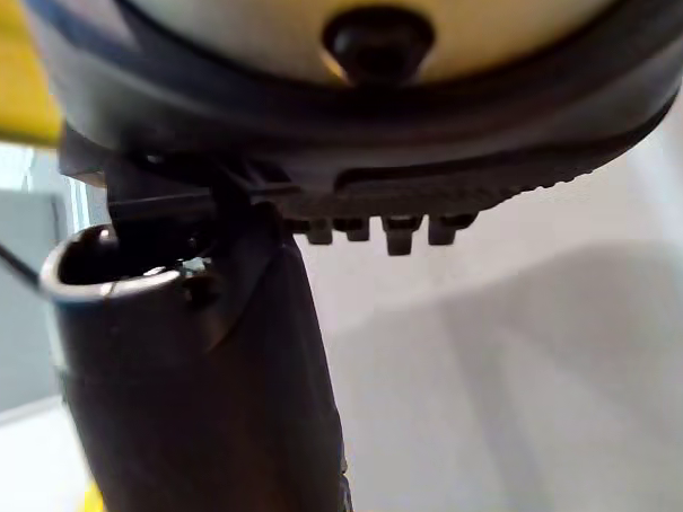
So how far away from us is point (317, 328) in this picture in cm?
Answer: I'd say 6.6cm.
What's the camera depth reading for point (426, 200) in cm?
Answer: The camera is 6.9cm from point (426, 200).
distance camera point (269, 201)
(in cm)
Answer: About 6.8cm.
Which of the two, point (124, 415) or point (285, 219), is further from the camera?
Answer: Point (285, 219) is the more distant one.
